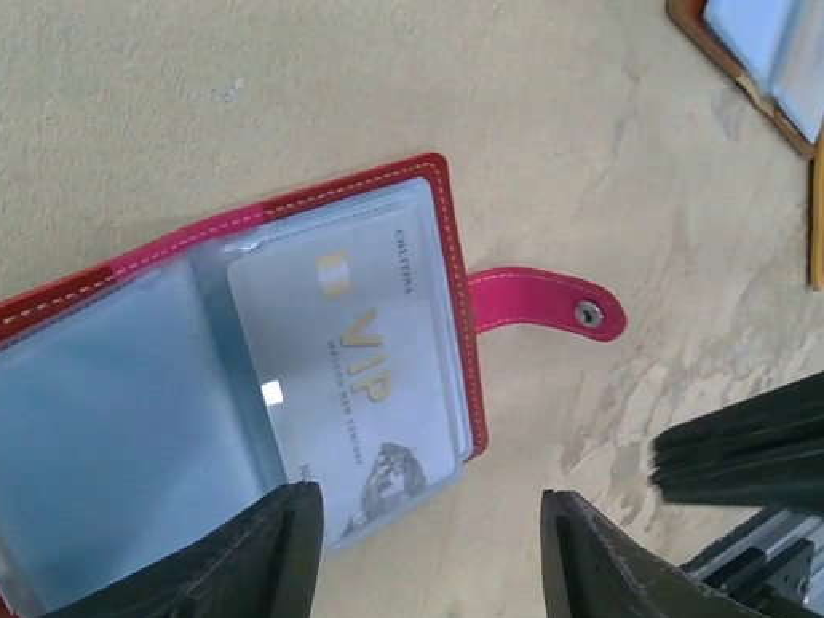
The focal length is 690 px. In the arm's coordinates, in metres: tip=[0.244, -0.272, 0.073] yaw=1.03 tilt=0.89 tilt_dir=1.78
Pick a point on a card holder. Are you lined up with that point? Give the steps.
Card holder: at (249, 355)
Where the gripper would land if it went straight down: (309, 439)
Gap right in the picture ~ -0.015 m
Gap up in the picture ~ 0.026 m
Picture right, in the arm's axes = (cos(yaw), sin(yaw)) = (cos(1.03), sin(1.03)) = (0.515, 0.857)
Picture up, in the arm's axes = (-sin(yaw), cos(yaw)) = (-0.857, 0.515)
Move = gap right * picture right + gap up * picture up = -0.015 * (0.515, 0.857) + 0.026 * (-0.857, 0.515) = (-0.030, 0.001) m
New position = tip + move = (0.244, -0.272) + (-0.030, 0.001) = (0.214, -0.271) m
Distance to move = sqrt((-0.030)**2 + 0.001**2) = 0.030 m
Lined up (within 0.02 m)? 0.030 >= 0.02, so no
